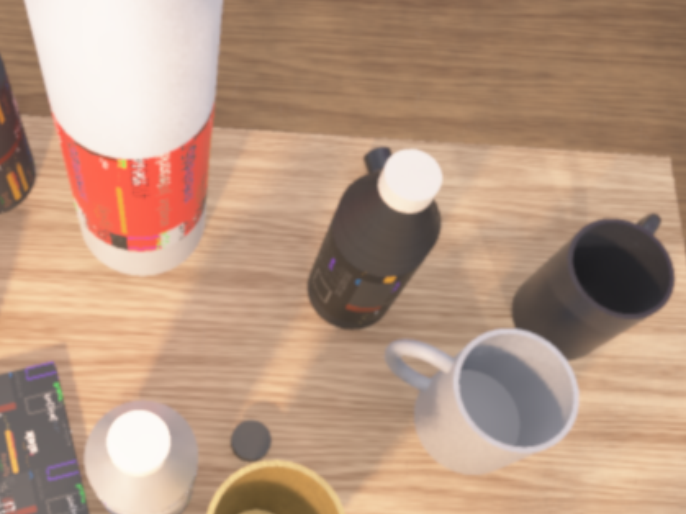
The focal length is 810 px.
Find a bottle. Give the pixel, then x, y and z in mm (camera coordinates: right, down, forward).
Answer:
(143, 464), at (-95, 98, 371)

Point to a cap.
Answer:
(251, 441)

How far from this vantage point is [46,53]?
355 millimetres

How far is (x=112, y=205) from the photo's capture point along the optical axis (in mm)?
458

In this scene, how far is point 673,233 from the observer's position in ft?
2.11

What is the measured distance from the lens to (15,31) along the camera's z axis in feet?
4.49
